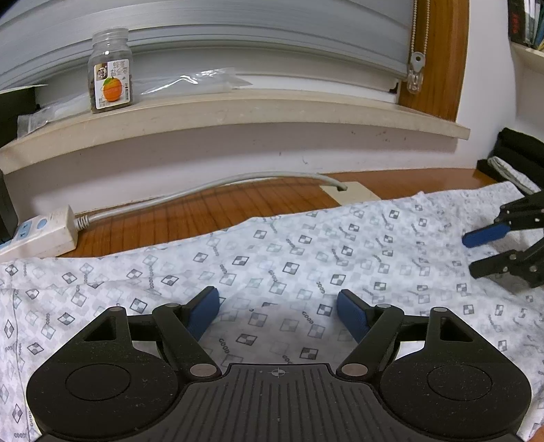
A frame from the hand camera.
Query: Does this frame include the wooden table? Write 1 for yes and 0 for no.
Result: 1
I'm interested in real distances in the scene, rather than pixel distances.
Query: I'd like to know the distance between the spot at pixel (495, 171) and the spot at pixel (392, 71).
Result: 44 cm
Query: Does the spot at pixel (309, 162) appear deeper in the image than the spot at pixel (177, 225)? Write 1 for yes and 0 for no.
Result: 1
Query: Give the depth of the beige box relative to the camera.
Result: 32 cm
